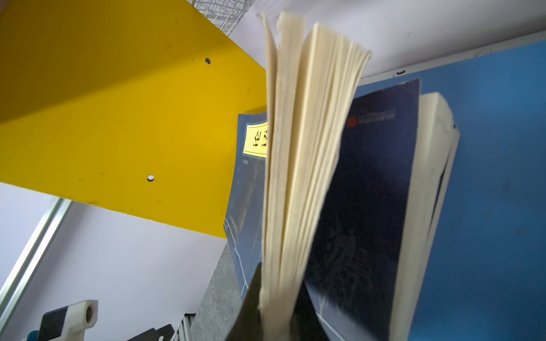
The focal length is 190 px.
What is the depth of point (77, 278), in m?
0.450
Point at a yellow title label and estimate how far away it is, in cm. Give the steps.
Position in the image: (254, 148)
Opposite edges: (254, 155), (258, 124)
Apparent size = √((258 - 254)² + (155 - 124)²) = 31 px
True size ≈ 2.9 cm
Distance from the camera = focal length × true size / apparent size = 190 × 2.9 / 31 = 17.8 cm
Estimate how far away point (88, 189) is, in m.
0.163
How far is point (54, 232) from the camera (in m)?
0.405
